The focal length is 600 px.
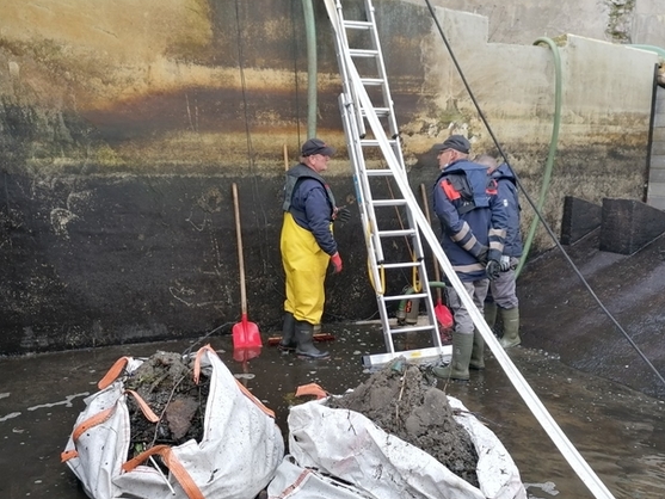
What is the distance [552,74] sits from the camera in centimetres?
722

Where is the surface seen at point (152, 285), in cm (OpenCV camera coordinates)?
(-170, 34, 555)

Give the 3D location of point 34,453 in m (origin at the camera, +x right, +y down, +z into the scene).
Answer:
(-1.81, 1.24, 3.50)

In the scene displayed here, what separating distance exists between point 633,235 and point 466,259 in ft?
9.23

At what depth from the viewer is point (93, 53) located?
5.15 meters

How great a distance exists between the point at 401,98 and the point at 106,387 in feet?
14.4

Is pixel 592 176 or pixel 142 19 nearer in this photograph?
pixel 142 19

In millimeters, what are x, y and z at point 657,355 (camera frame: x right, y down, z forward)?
(2632, 864, 5018)

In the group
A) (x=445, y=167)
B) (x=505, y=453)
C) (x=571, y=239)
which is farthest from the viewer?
(x=571, y=239)

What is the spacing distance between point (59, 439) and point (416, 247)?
3317mm

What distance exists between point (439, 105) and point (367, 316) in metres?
2.41

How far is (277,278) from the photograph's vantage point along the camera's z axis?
610 cm

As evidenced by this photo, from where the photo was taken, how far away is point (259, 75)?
19.1ft

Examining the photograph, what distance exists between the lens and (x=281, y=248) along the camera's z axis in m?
5.66

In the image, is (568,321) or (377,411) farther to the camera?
(568,321)

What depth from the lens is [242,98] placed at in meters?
5.77

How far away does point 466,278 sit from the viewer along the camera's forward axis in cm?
490

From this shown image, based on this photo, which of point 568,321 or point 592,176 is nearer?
point 568,321

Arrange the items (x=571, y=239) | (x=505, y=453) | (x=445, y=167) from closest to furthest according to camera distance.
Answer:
(x=505, y=453), (x=445, y=167), (x=571, y=239)

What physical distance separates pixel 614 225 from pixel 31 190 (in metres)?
5.95

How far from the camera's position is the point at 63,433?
148 inches

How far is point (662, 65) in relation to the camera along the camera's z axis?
7.99 metres

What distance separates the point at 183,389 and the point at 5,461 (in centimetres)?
125
